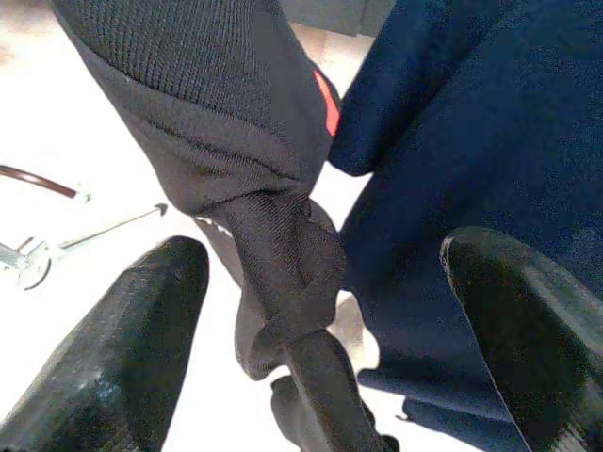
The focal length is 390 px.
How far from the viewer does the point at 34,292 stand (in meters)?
0.748

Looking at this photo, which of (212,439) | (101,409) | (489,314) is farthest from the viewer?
(212,439)

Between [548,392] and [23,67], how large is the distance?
1.163 meters

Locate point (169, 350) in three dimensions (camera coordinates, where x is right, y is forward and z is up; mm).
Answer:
(-25, 70, -23)

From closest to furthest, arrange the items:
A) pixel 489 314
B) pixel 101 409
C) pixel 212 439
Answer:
pixel 101 409 → pixel 489 314 → pixel 212 439

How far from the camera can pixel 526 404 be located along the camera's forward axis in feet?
0.231

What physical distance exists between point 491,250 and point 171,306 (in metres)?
0.068

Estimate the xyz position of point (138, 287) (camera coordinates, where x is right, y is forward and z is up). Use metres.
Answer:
(-0.030, 0.069, -0.011)

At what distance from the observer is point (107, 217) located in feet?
2.640

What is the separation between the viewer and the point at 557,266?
0.236ft

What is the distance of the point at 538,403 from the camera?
67 millimetres

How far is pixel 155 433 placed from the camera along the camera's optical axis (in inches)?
2.63

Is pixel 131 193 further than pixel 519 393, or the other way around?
pixel 131 193

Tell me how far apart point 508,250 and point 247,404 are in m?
0.720

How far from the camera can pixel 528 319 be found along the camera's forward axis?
6.9 cm

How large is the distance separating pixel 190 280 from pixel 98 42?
6.0 cm

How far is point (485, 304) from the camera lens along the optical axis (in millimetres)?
83

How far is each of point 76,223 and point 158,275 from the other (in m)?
0.850

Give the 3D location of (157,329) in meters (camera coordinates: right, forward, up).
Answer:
(-0.026, 0.066, -0.018)

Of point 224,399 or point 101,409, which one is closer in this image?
point 101,409

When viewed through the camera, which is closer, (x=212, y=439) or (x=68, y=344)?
(x=68, y=344)

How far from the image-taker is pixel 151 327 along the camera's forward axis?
65mm
